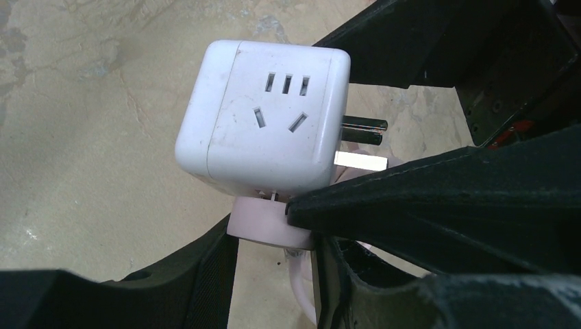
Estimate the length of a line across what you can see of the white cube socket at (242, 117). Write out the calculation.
True size: about 5.6 cm
Edge pixels: (185, 112), (340, 127)
Size in the image = sqrt((340 - 185)^2 + (127 - 112)^2) = 156 px
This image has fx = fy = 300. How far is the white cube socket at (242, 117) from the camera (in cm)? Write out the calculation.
Depth = focal length * true size / size in the image = 300 * 5.6 / 156 = 10.8 cm
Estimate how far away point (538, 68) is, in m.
0.101
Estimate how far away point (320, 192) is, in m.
0.091
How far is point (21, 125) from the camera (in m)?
0.210
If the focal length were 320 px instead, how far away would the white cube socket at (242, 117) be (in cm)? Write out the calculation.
Depth = focal length * true size / size in the image = 320 * 5.6 / 156 = 11.5 cm
